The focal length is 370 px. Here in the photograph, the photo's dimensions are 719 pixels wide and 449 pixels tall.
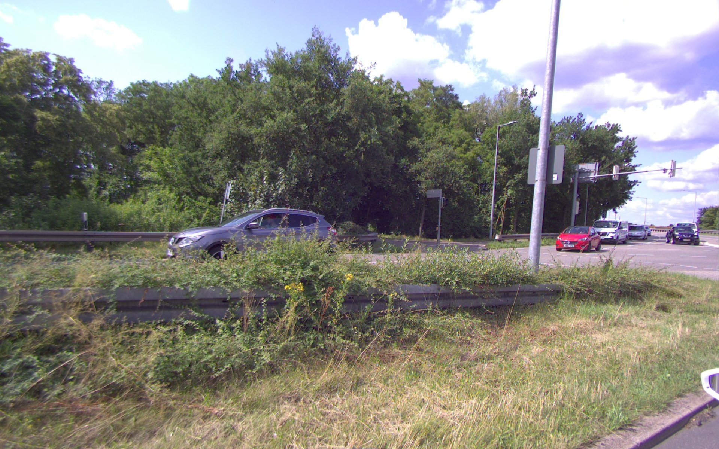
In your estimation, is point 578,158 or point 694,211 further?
point 694,211

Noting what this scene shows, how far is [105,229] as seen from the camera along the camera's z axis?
12066 mm

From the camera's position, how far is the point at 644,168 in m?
28.6

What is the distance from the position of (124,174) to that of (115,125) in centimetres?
436

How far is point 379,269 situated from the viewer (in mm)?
4390

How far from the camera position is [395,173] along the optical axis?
34137 mm

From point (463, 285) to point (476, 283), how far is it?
0.90 ft

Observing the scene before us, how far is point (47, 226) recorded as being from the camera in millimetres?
13061

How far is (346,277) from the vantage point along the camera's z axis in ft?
11.6

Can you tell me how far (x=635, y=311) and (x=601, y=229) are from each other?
28.6 metres

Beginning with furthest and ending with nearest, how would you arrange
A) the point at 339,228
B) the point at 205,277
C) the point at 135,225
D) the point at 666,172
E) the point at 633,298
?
the point at 666,172, the point at 135,225, the point at 339,228, the point at 633,298, the point at 205,277

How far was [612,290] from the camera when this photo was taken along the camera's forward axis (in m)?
6.68

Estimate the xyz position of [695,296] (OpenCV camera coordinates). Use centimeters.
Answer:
(661, 132, 731)

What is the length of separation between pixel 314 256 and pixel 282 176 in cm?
1476

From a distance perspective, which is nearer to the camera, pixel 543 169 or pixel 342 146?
pixel 543 169

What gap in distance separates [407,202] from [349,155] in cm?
1235

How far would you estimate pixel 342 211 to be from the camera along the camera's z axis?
19.3m

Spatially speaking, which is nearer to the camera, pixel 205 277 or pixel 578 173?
pixel 205 277

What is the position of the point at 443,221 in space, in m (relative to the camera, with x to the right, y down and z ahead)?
(6.10, -0.42, 27.84)

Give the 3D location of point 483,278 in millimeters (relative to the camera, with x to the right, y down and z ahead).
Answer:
(1643, 665, 4994)

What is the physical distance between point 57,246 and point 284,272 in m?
12.1

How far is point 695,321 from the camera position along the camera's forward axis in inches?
214

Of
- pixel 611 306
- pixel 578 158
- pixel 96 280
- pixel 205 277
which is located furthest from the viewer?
pixel 578 158
